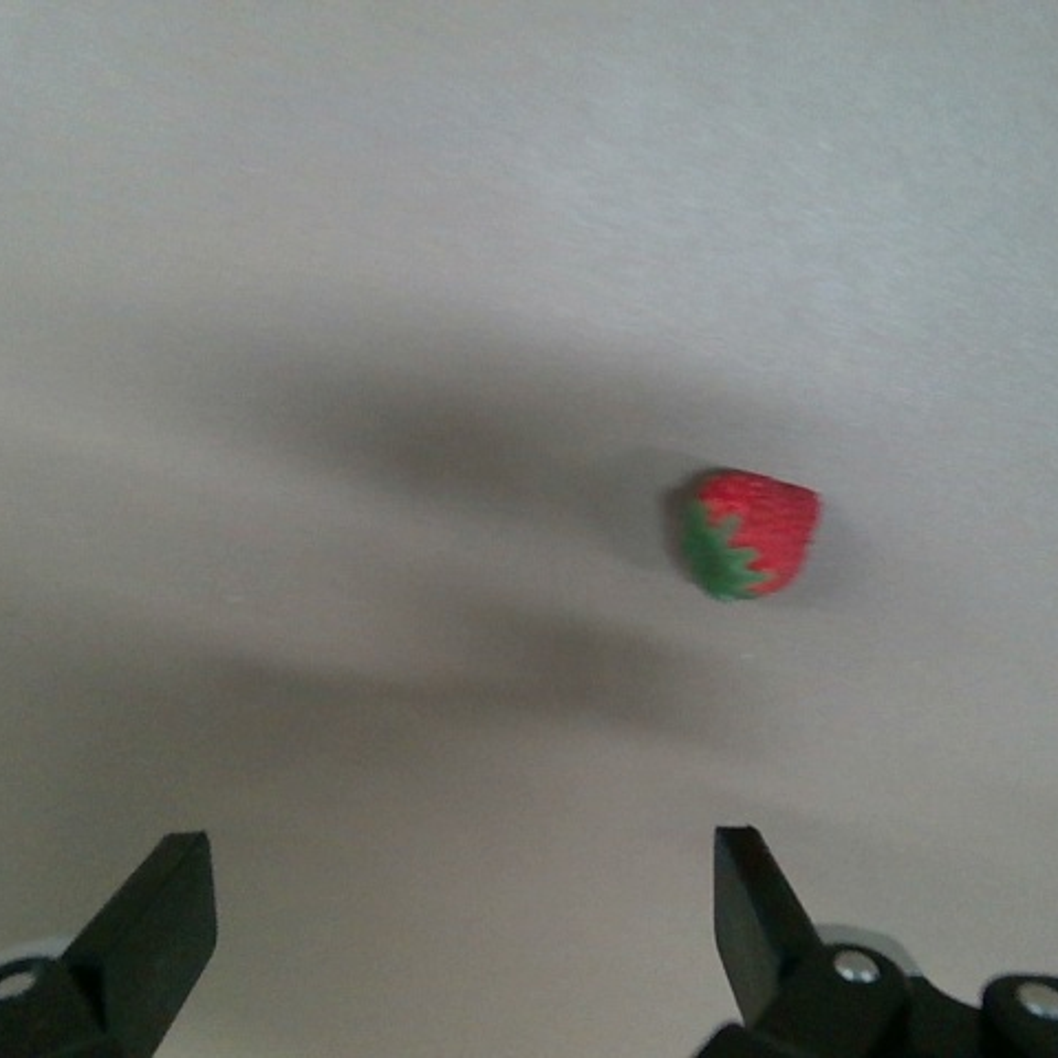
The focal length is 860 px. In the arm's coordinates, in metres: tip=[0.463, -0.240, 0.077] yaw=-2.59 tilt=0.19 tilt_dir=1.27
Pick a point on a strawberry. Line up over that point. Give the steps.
Strawberry: pixel (748, 523)
Going straight down, the gripper lands at: (522, 671)
Error right in the image ≈ 0.058 m
Error up in the image ≈ 0.050 m
Image right, in the arm's axes = (cos(yaw), sin(yaw)) = (cos(-2.59), sin(-2.59)) = (-0.852, -0.524)
Image up, in the arm's axes = (-sin(yaw), cos(yaw)) = (0.524, -0.852)
Move = error right × image right + error up × image up = 0.058 × (-0.852, -0.524) + 0.050 × (0.524, -0.852) = (-0.023, -0.073) m
Goal = tip + move = (0.463, -0.240) + (-0.023, -0.073) = (0.440, -0.313) m
Distance to move = √((-0.023)² + (-0.073)²) = 0.077 m
Lined up before the move (within 0.02 m)? 0.077 ≥ 0.02, so no
